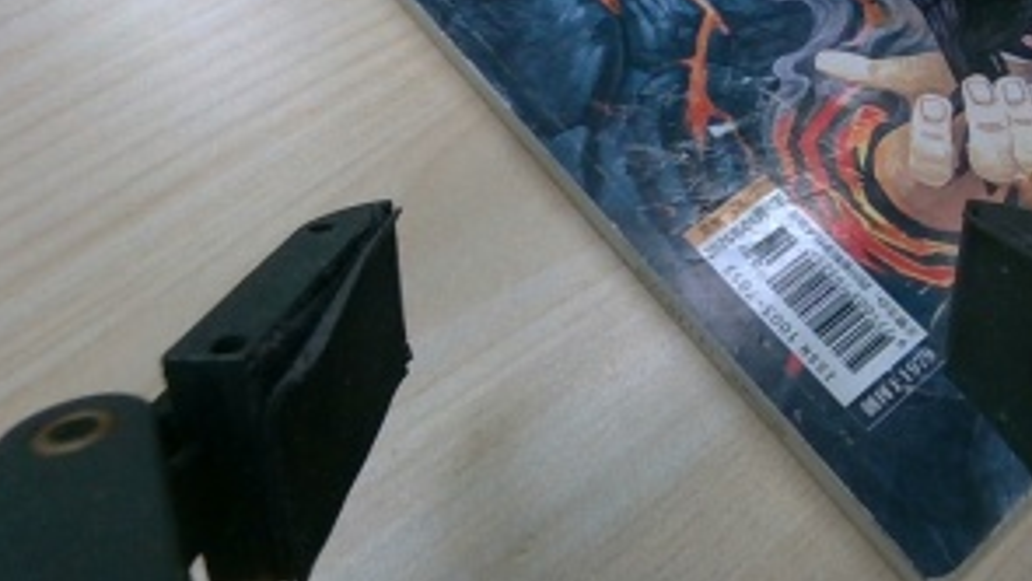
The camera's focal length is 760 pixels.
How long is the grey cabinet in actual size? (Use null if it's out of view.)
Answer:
null
Give the pixel coordinates of the white barcode label. (Use null if it's out of view.)
Answer:
(816,306)
